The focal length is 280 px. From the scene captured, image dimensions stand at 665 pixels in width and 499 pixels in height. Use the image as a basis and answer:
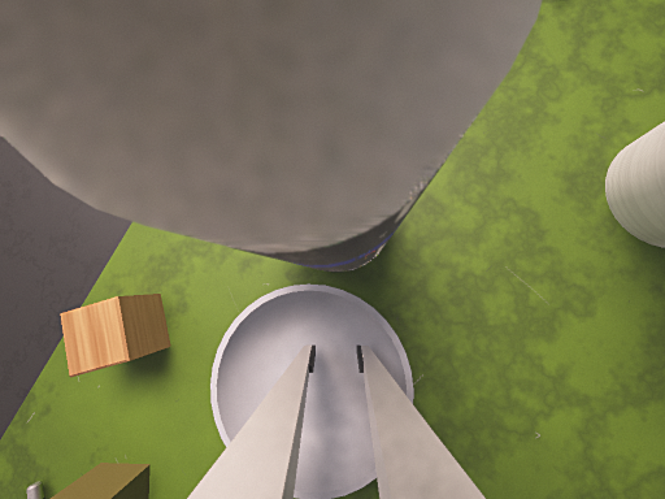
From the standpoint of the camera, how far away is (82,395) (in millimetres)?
166

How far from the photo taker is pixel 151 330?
0.499 feet

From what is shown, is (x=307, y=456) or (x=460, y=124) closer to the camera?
(x=460, y=124)

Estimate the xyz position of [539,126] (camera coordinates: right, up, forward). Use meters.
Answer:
(0.117, 0.069, 0.157)

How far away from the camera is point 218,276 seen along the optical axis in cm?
16.6

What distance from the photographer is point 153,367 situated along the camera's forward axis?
16.4cm

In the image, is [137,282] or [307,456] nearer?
[307,456]

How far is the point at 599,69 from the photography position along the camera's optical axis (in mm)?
157

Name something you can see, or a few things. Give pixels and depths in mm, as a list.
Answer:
- bottle [253, 111]: 17 mm
- bowl [330, 386]: 149 mm
- block [113, 332]: 135 mm

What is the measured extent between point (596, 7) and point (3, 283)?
0.403m

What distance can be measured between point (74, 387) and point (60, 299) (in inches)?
2.17

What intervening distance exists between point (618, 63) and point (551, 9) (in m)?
0.049

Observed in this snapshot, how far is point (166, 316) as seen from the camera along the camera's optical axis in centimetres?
16.6

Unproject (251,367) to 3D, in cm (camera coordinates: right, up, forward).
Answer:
(-4.4, -6.3, 14.9)

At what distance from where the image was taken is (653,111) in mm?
152

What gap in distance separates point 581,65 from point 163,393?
0.305 metres

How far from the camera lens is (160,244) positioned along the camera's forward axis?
172mm

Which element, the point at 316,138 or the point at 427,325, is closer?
the point at 316,138
